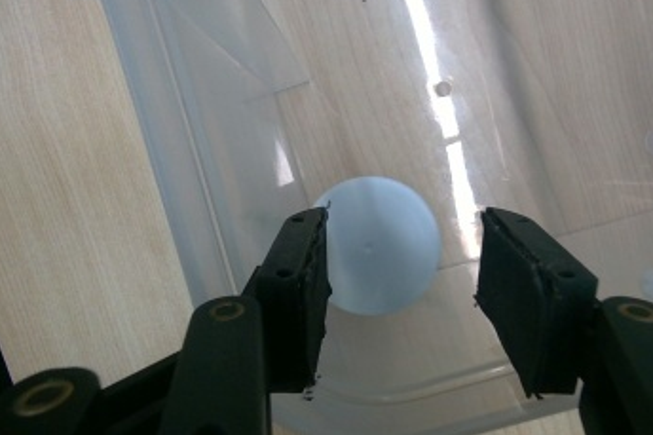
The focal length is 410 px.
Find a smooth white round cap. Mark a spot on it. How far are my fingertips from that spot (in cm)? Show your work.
Where the fingertips would meet: pixel (402, 238), depth ≈ 11.2 cm
Smooth white round cap: pixel (382, 230), depth ≈ 17.0 cm
Ahead = object depth - fingertip depth = 17.0 - 11.2 = 5.8 cm
Right of the fingertips ≈ -0.3 cm
Down from the fingertips ≈ 0.0 cm
Distance = √(ahead² + right² + down²) = √(5.8² + (-0.3)² + 0.0²) = 5.8 cm
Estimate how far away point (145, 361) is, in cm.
18.2
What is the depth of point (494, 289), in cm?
9.4
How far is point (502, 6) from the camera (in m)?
0.168
